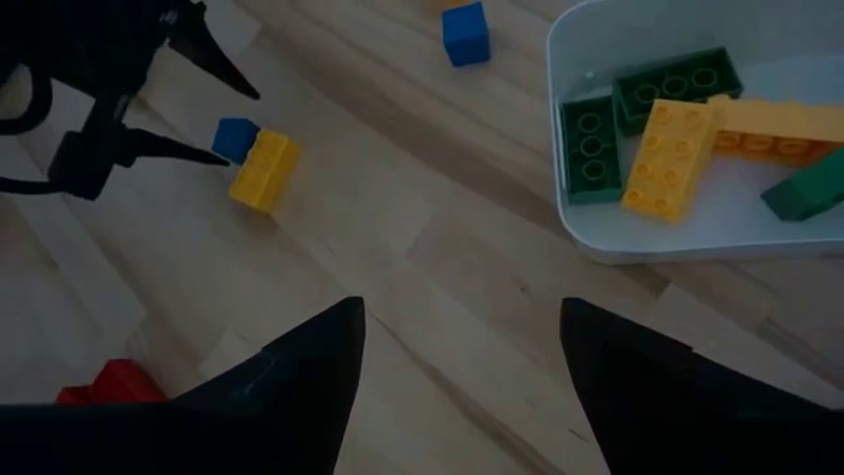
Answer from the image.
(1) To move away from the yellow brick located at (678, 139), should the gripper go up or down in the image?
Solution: down
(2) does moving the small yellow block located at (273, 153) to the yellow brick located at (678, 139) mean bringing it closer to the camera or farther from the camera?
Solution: closer
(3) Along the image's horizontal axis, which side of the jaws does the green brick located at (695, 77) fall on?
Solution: right
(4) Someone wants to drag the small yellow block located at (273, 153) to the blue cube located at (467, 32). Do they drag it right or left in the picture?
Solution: right
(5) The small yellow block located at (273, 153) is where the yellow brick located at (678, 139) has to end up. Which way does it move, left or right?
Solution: left
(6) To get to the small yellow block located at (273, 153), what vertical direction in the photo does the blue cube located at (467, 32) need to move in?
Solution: down
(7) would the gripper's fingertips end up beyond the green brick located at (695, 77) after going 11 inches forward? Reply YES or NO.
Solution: YES
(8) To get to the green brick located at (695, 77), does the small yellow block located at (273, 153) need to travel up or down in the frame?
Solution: up
